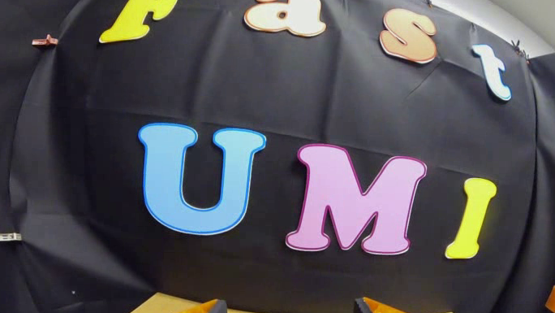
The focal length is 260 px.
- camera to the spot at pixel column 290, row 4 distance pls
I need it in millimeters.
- around 712 mm
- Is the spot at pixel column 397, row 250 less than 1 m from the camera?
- yes
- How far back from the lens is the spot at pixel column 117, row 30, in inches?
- around 28.5 in
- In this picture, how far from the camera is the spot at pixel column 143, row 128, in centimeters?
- around 66.3 cm
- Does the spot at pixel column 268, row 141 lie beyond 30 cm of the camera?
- yes
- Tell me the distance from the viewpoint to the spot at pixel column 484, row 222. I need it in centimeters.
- around 67.5 cm
